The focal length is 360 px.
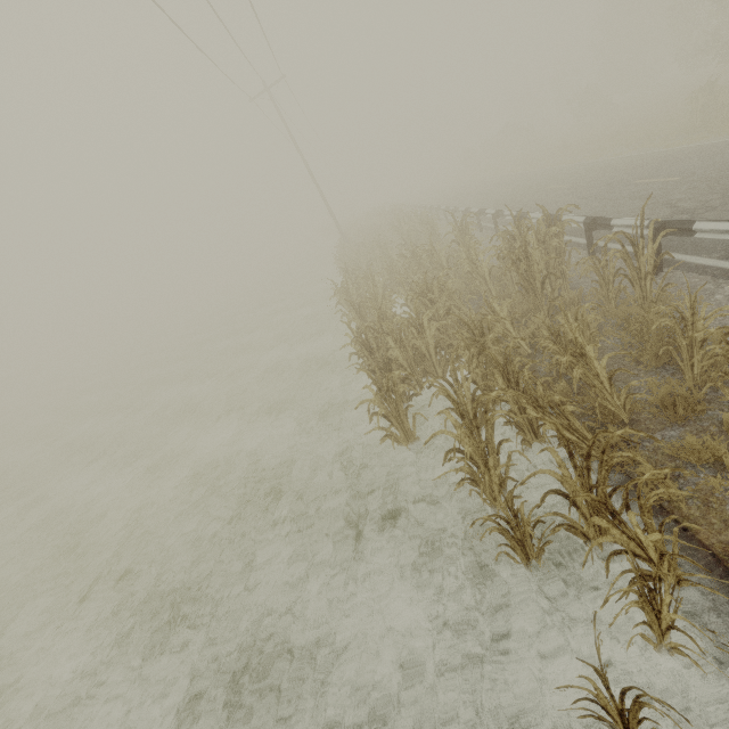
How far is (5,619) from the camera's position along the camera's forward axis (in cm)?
743

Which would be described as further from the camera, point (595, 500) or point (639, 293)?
point (639, 293)

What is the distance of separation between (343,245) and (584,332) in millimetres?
20480

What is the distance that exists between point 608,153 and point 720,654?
24.6 meters

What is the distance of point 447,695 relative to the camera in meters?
3.38

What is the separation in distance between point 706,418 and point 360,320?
7.35m

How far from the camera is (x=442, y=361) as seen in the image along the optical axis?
7.32 meters

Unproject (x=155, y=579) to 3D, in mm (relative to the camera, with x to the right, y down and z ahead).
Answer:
(-3736, 3838, 6516)

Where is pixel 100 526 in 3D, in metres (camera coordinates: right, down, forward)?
(-6.54, 4.03, 9.04)

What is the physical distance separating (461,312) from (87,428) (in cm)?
1941

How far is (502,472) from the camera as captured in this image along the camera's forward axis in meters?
5.23

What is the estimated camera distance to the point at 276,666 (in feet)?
14.0

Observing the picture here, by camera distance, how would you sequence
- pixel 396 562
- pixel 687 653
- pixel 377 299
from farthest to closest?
pixel 377 299 > pixel 396 562 > pixel 687 653

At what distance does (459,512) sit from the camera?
4.98 meters

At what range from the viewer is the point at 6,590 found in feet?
27.4

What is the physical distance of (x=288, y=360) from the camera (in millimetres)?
13875

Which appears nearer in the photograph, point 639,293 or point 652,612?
point 652,612

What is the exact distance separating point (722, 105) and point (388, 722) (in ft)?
75.9

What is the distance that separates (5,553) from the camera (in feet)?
33.1

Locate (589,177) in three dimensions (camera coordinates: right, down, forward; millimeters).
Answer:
(9648, -8036, 15633)

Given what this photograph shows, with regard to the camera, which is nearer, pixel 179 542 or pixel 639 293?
pixel 639 293

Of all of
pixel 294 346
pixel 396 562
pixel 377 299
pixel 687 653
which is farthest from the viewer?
pixel 294 346
